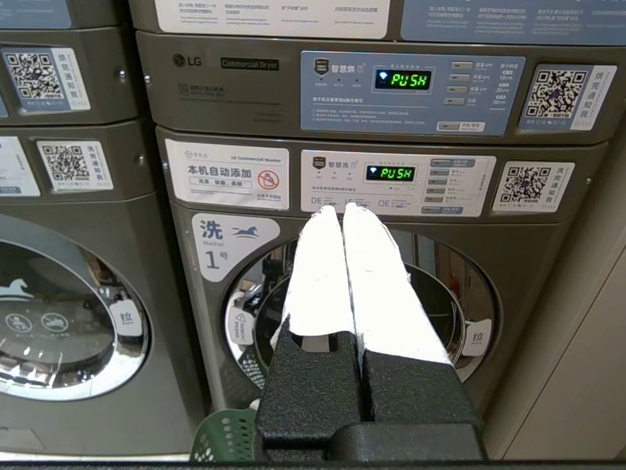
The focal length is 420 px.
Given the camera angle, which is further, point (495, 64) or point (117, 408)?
point (117, 408)

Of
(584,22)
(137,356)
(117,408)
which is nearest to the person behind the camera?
(584,22)

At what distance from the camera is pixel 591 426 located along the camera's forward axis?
988mm

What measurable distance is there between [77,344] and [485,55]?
3.142 ft

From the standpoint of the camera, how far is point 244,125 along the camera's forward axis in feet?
1.952

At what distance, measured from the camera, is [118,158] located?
2.195 feet

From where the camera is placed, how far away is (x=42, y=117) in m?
0.617

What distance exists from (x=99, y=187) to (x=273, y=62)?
0.368 m

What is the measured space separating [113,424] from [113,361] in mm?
269

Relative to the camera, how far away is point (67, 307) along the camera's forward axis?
0.860 m

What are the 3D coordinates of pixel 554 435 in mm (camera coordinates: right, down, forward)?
(579, 482, 1021)

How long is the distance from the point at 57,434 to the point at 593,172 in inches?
53.58

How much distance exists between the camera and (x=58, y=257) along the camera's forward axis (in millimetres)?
778

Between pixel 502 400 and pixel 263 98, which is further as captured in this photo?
pixel 502 400

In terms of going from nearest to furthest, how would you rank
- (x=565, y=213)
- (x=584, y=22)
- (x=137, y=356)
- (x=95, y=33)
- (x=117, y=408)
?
(x=584, y=22) < (x=95, y=33) < (x=565, y=213) < (x=137, y=356) < (x=117, y=408)

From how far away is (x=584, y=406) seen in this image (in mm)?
947

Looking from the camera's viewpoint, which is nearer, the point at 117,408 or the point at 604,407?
the point at 604,407

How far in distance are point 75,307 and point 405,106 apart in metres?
0.749

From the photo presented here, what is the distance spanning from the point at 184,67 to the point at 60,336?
68.2cm

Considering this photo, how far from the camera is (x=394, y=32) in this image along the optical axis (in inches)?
20.17

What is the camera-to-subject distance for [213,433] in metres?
1.002

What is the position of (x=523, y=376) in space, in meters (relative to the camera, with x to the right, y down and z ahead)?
(0.474, 0.318, 0.962)

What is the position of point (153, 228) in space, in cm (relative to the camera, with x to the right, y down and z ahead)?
(-29.0, -1.3, 76.6)
